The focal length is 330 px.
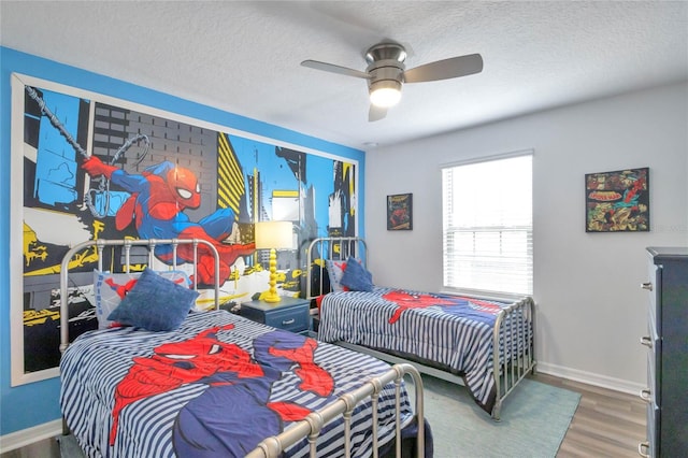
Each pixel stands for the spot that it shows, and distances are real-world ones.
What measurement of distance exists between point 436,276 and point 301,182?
1982 millimetres

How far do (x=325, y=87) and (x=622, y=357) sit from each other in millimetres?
3381

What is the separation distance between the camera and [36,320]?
2170 millimetres

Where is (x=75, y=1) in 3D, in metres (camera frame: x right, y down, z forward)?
(-1.39, -1.18, 1.70)

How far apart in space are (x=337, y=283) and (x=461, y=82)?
237cm

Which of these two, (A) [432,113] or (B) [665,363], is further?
(A) [432,113]

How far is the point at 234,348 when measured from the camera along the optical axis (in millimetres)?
1883

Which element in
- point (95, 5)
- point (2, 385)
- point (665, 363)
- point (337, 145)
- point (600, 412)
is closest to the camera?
point (665, 363)

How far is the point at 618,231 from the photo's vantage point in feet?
9.20

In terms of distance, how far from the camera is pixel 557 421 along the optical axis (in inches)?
90.6

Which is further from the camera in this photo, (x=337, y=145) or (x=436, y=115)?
(x=337, y=145)

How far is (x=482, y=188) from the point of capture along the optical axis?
144 inches

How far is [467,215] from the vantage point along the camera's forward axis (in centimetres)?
378

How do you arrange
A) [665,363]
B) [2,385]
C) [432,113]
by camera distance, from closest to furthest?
1. [665,363]
2. [2,385]
3. [432,113]

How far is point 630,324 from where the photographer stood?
2752mm

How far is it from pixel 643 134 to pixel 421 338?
8.16 feet

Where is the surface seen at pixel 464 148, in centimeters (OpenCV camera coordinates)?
(138, -91, 375)

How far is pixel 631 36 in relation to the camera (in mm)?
1961

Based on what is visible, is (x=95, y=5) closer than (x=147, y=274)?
Yes

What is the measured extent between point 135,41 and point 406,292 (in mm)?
3196

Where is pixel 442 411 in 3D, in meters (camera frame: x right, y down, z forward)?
(0.74, 1.38, 2.48)

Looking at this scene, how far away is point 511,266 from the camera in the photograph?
3.45 meters

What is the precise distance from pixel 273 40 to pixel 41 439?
2985 mm
